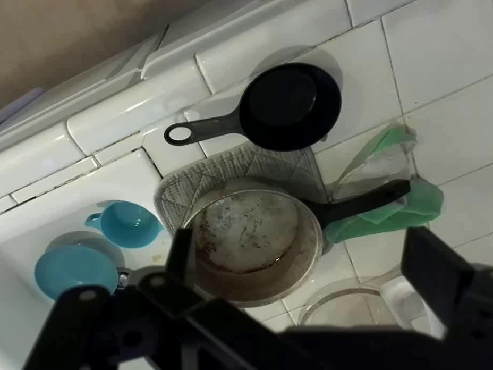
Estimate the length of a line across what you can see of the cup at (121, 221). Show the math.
Physical span ≈ 9.6 cm
Edges: (103, 210), (152, 241)
Span in pixels = sqrt((152 - 103)^2 + (241 - 210)^2) = 58 px
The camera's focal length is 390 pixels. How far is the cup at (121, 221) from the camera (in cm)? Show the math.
Distance = focal length * physical span / span in pixels = 390 * 9.6 / 58 = 64.6 cm
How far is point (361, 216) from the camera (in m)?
0.456
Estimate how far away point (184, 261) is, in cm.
12.8
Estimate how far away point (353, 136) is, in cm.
45.0
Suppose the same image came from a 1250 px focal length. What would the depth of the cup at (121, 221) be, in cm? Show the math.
Distance = focal length * physical span / span in pixels = 1250 * 9.6 / 58 = 206.9 cm
